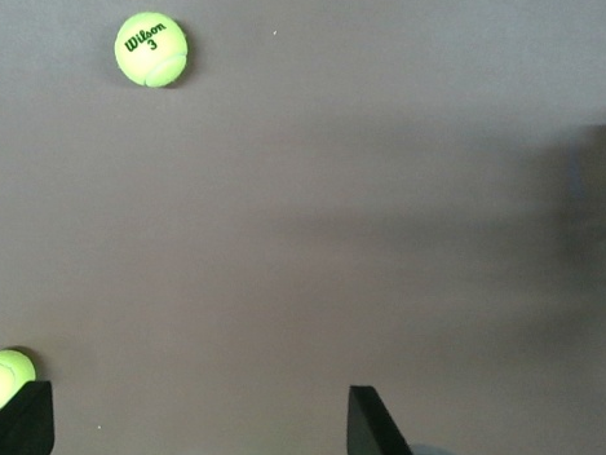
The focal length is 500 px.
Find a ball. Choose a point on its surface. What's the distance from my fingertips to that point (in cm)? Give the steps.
Where the fingertips would meet: at (201, 413), depth: about 16.4 cm
Ball: at (149, 47), depth: about 45.7 cm
Ahead = object depth - fingertip depth = 45.7 - 16.4 = 29.3 cm
Right of the fingertips: about -6.6 cm
Down from the fingertips: about -22.4 cm
Straight-line distance = sqrt(ahead^2 + right^2 + down^2) = sqrt(29.3^2 + (-6.6)^2 + (-22.4)^2) = 37.5 cm
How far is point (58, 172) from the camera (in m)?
0.551
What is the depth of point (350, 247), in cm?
57.2
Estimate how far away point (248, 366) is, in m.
0.618
